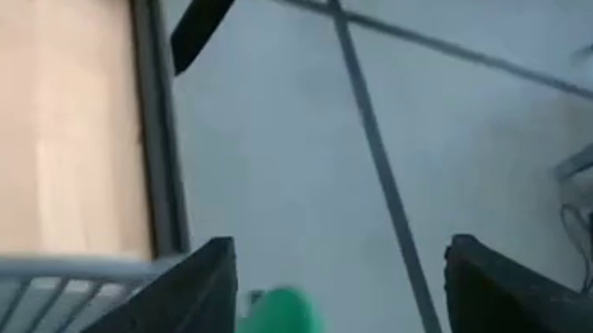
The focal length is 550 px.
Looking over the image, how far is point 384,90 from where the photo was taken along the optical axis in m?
2.09

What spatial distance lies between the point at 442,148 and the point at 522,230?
44.2 cm

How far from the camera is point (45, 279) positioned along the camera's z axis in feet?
0.53

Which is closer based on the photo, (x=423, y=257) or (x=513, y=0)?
(x=423, y=257)

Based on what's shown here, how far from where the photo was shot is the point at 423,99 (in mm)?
2206

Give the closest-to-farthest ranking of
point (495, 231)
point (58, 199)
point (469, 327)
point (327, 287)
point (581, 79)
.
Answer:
point (469, 327) < point (58, 199) < point (327, 287) < point (495, 231) < point (581, 79)

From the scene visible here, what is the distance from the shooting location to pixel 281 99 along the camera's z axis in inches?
69.54

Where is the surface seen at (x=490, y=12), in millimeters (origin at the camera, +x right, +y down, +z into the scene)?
(1041, -829, 2966)

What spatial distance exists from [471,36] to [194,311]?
2854 mm

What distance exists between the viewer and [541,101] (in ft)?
9.06

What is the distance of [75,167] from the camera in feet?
1.08

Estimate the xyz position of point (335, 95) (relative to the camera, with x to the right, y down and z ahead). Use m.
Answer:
(0.134, -0.246, 1.918)

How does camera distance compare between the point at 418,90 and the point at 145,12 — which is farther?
the point at 418,90

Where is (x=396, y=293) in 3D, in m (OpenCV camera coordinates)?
(0.293, 0.372, 1.618)

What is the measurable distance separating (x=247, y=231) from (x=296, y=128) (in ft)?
1.43

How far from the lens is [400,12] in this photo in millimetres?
2450

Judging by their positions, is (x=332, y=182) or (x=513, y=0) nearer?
(x=332, y=182)

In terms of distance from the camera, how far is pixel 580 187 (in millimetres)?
2520

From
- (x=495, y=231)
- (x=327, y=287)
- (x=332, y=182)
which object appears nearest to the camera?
(x=327, y=287)

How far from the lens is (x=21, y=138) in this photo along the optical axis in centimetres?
31.7

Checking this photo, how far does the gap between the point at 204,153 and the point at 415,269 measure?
743 millimetres

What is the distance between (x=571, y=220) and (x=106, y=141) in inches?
94.48

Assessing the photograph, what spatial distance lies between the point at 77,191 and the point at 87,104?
0.06m
